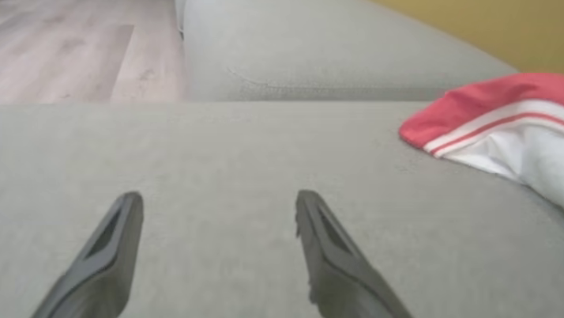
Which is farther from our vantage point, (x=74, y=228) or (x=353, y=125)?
(x=353, y=125)

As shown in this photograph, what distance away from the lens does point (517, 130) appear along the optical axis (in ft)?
0.968

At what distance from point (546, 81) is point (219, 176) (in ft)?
0.759

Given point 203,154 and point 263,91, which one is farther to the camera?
point 263,91

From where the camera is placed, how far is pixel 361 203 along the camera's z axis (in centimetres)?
24.9

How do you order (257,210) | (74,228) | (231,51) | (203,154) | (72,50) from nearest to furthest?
(74,228) → (257,210) → (203,154) → (231,51) → (72,50)

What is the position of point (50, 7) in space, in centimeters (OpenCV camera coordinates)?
(-148.3, -98.4, 230.3)

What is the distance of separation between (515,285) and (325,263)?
16.8 cm

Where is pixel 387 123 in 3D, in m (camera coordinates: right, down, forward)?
(0.092, -0.032, 0.367)

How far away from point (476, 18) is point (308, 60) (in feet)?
1.656

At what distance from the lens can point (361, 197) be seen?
9.99 inches

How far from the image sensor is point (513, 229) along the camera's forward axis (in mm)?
249

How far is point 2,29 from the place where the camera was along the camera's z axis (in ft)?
5.798

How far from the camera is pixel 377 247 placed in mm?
218

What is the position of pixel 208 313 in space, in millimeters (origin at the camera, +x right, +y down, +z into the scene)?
(-32, 69, 167)

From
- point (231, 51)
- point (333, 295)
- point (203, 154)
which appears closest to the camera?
point (333, 295)

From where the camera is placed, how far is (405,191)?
0.267 meters

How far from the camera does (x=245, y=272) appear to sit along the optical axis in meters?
0.189

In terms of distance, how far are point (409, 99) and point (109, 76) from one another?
1165 mm

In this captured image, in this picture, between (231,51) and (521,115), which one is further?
(231,51)

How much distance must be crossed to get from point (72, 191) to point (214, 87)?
0.423 m

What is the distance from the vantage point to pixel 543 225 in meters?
0.256

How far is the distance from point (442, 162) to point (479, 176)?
26 millimetres
